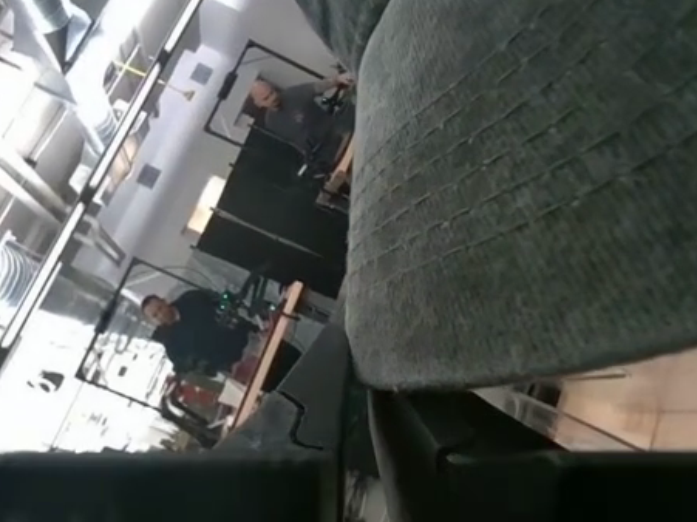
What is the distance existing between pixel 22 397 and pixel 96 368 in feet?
1.863

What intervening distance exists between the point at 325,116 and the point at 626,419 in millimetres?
3408

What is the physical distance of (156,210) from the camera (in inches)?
145.22

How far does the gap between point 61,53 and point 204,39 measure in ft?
4.170

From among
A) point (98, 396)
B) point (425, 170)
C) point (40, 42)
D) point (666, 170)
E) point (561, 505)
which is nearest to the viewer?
point (561, 505)

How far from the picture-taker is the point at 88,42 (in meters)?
2.993

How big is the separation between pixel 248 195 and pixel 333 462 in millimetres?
3704

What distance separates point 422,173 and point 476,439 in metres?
0.044

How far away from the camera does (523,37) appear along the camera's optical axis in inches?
3.01

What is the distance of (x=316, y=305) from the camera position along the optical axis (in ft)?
10.168

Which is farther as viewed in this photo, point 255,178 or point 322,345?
point 255,178

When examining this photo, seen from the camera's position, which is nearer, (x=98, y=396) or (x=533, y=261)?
(x=533, y=261)

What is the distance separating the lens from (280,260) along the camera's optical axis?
3.569 m

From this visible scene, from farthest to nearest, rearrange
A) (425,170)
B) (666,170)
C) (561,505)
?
(425,170) > (666,170) > (561,505)

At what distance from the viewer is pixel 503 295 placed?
7.4 cm

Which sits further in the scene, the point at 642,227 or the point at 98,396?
the point at 98,396

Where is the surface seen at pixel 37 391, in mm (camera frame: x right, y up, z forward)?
(-2138, -899, 3273)

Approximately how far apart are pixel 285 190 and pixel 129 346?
1.541m

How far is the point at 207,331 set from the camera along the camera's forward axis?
10.139 ft

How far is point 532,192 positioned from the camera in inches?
2.88

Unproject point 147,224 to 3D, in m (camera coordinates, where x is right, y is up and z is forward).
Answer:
(-1.513, 0.273, 3.668)

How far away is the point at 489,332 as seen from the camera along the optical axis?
2.96 inches

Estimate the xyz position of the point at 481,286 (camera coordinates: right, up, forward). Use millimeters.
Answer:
(20, -4, 77)
